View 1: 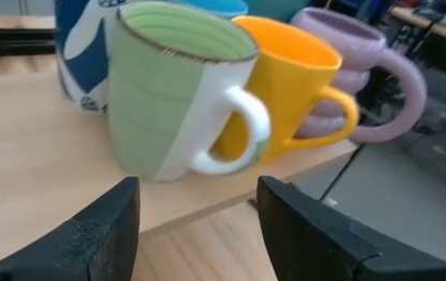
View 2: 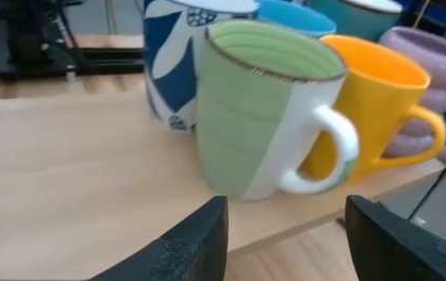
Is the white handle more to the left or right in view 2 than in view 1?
right
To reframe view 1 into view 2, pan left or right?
left
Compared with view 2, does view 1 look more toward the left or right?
right
